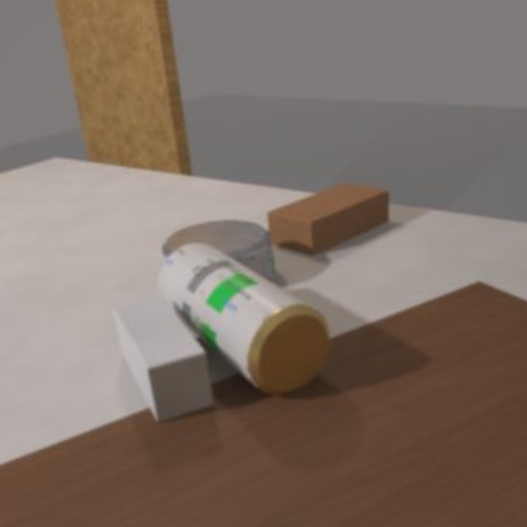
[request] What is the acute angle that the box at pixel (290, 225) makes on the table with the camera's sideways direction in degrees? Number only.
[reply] 43
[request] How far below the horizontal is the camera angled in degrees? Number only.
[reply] 22
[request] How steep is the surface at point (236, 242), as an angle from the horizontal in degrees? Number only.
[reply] 1
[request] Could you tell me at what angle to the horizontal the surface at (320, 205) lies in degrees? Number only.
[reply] 0
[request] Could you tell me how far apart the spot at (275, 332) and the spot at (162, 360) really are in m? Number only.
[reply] 0.060
